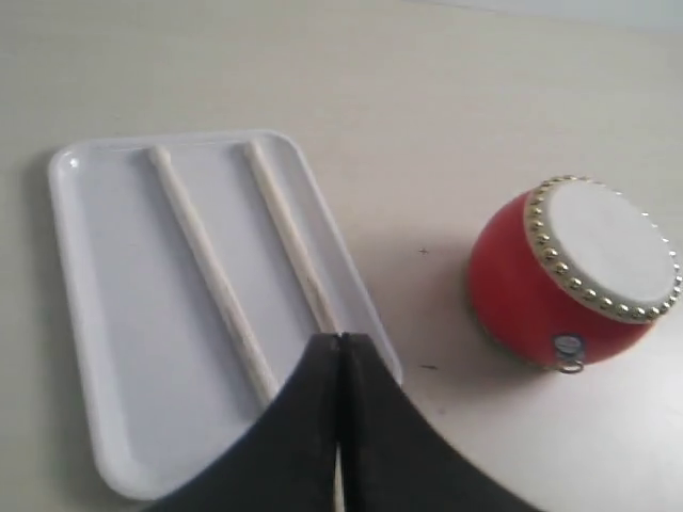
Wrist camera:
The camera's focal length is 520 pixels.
Prompt: How far off is the surface at [566, 307] from whoever took this picture?
Response: 348 millimetres

Prompt: distance from camera to the surface at [89, 243]?
Response: 358 millimetres

Prompt: Please report how much more distance separates the camera from the surface at [378, 99] than from the surface at [615, 260].
Response: 196 millimetres

Prompt: is the camera less than 1000 millimetres away from the surface at [635, 410]
Response: Yep

Prompt: From this vantage point, how far off is the surface at [235, 43]?
Response: 532 millimetres

Prompt: How far does the camera sit from the surface at [534, 145]?
Response: 595 millimetres

